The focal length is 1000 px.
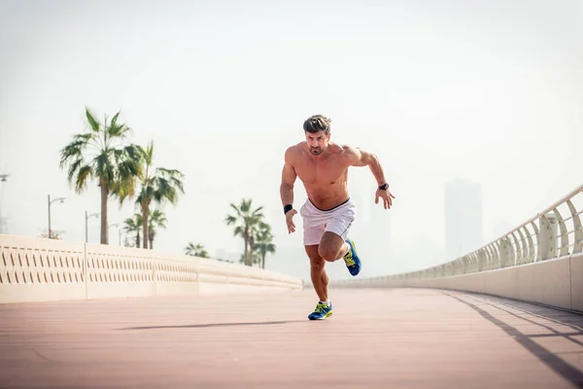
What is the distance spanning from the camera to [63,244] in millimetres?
20938

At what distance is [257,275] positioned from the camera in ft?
197

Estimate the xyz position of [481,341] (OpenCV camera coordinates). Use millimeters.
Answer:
(1382, 1071, 7309)

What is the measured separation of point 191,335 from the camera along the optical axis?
8266 mm

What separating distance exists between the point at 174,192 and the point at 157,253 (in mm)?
27700

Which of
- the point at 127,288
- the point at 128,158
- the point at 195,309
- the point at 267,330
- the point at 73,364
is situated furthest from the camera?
the point at 128,158

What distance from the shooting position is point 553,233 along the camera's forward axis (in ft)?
50.7

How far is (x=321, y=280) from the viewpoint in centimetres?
1115

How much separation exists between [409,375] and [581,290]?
699cm

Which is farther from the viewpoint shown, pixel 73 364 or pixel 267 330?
pixel 267 330

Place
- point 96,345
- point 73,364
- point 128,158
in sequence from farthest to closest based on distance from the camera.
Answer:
point 128,158 > point 96,345 > point 73,364

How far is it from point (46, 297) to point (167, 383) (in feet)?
50.7

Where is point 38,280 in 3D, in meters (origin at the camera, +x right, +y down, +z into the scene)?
(-4.93, 1.67, 19.55)

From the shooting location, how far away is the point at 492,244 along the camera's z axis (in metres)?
23.8

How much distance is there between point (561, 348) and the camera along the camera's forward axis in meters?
6.61

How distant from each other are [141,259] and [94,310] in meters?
14.2

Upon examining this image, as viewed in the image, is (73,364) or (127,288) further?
(127,288)

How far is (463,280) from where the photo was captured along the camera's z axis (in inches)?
1212

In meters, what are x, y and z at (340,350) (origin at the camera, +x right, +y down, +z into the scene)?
(0.33, 1.04, 6.69)

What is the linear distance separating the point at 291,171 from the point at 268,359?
4.86m

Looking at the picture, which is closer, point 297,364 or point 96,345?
point 297,364

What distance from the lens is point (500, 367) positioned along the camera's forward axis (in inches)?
217

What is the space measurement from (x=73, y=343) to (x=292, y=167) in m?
4.04
